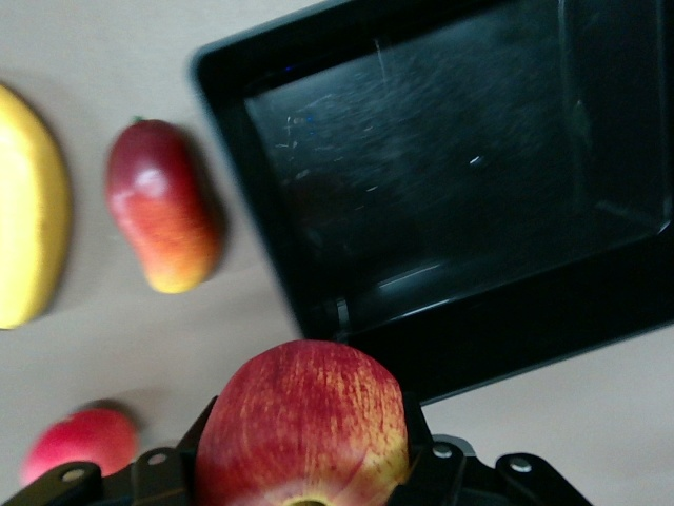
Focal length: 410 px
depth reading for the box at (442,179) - 0.320 m
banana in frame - YES
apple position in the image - (303,423)
